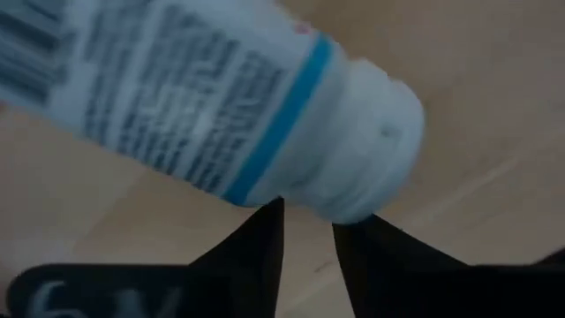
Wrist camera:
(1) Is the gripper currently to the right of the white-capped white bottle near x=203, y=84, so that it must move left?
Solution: yes
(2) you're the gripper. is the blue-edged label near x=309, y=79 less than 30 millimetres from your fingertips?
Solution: no
